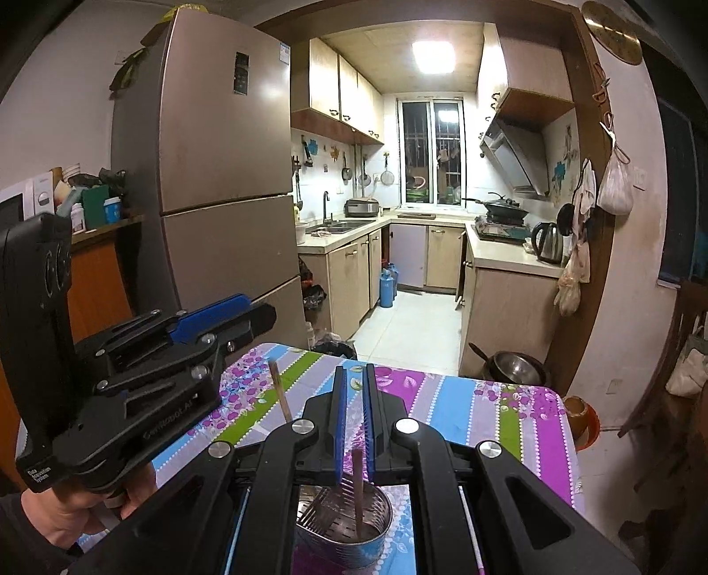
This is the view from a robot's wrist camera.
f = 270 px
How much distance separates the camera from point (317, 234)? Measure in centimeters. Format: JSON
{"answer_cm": 187}
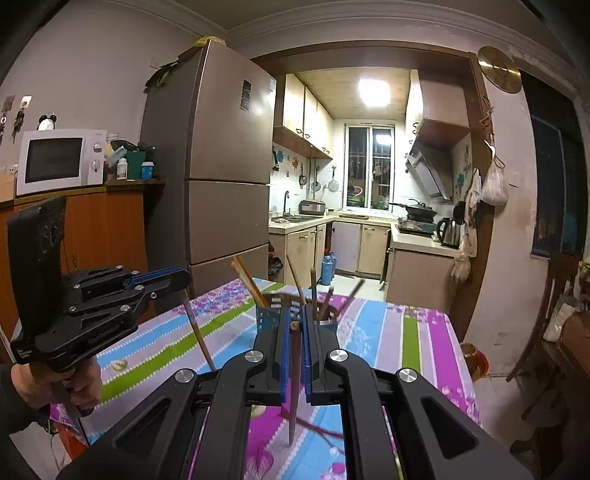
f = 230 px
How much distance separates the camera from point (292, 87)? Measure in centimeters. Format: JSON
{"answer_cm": 175}
